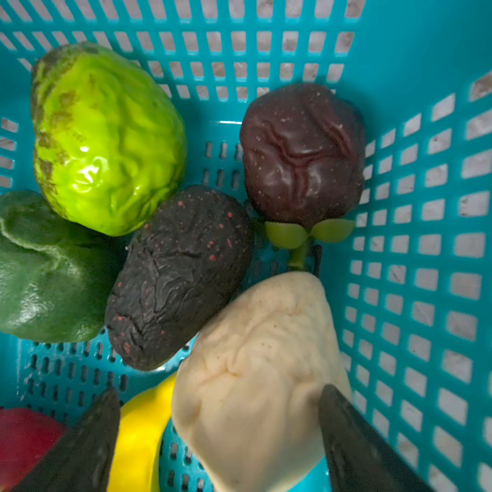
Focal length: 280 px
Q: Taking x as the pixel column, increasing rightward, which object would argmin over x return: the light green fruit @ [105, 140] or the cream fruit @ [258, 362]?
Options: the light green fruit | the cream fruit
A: the light green fruit
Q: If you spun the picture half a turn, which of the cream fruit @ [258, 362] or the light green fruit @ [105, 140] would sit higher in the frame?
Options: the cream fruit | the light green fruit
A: the cream fruit
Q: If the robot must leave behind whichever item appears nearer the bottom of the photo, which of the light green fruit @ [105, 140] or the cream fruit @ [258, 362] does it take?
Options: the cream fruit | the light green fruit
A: the light green fruit
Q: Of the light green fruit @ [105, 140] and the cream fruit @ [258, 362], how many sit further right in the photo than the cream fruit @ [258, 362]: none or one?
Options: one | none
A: none
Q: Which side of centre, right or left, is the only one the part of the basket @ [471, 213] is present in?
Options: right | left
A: right
